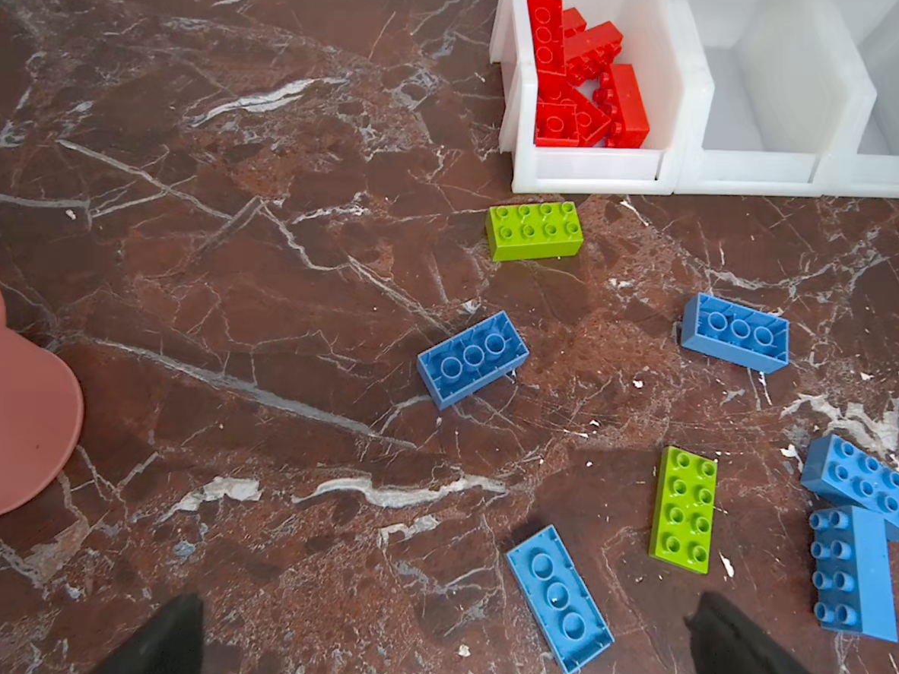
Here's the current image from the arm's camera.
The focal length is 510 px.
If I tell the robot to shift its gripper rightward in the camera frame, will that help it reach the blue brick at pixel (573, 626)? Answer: yes
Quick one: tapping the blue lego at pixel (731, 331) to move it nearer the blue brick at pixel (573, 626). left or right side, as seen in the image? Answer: right
